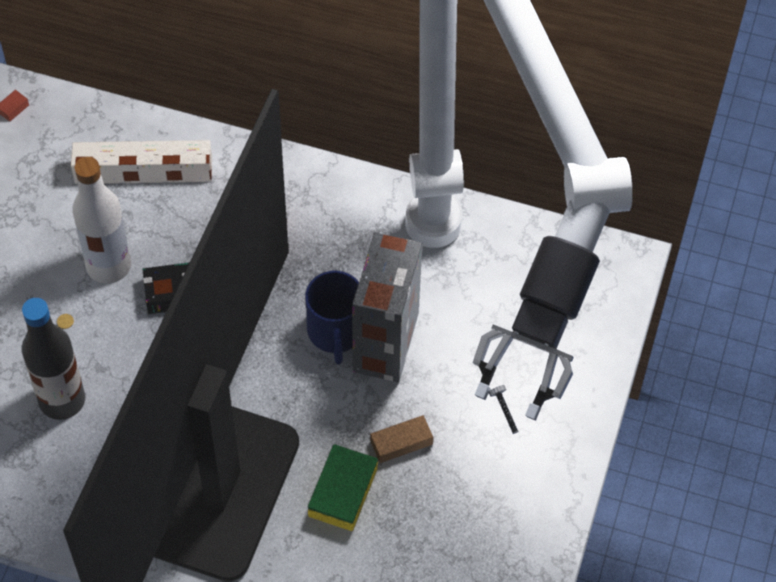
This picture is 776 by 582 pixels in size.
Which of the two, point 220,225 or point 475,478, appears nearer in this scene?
point 220,225

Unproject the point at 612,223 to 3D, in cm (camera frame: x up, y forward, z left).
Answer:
(10.1, 286.9, -33.4)

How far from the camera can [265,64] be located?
2.798m

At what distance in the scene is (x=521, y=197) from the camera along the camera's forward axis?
9.466 feet

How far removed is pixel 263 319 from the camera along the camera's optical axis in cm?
250.5

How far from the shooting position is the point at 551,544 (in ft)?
7.716

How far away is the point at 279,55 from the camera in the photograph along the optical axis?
9.083 feet

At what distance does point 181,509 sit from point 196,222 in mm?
421

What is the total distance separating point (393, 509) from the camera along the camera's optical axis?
7.784 ft

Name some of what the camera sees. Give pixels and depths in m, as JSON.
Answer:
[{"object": "mug", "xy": [331, 312], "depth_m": 2.507}, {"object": "coin", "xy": [65, 321], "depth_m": 2.498}]

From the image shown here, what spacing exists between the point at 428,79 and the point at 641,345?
1.515ft

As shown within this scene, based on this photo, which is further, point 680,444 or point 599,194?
point 680,444

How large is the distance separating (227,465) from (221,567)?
12.8cm

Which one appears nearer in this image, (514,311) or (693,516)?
(514,311)

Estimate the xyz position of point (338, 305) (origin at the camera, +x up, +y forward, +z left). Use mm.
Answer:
(-20, 2512, 65)

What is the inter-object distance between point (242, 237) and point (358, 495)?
39.2cm

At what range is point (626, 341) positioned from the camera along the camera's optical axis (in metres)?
2.495

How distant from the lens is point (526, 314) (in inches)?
79.53
